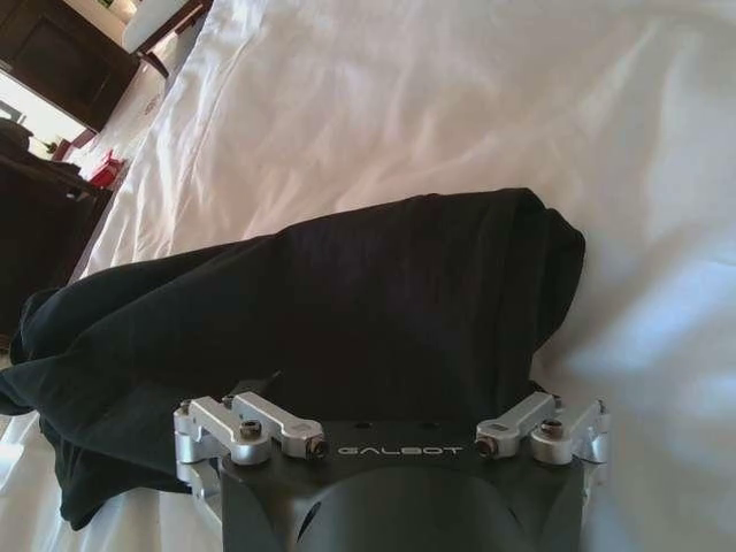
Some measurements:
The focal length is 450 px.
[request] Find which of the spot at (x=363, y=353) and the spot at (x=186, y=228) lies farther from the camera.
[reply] spot at (x=186, y=228)
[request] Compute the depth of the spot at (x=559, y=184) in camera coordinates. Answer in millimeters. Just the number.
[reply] 218
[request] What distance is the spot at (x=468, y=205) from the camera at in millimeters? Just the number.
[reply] 200
